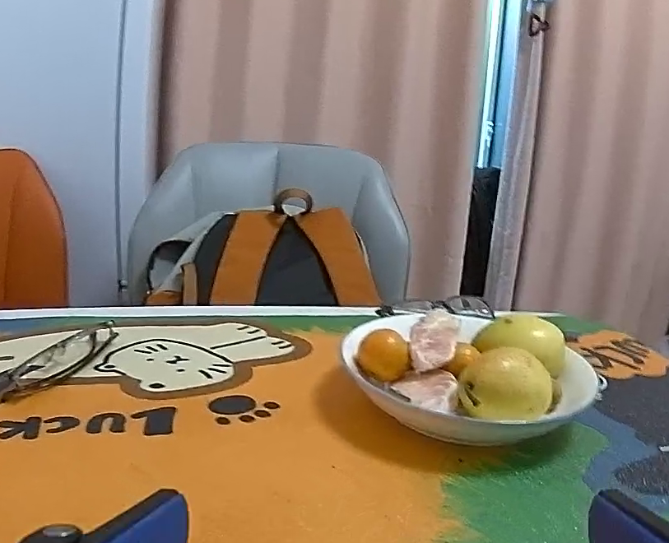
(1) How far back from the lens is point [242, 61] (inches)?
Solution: 62.5 in
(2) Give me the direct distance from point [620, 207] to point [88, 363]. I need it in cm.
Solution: 181.0 cm
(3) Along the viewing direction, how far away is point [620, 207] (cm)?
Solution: 186.5 cm
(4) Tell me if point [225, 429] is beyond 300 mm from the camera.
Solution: Yes
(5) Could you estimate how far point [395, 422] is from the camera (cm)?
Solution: 43.6 cm
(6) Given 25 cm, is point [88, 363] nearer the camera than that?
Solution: No
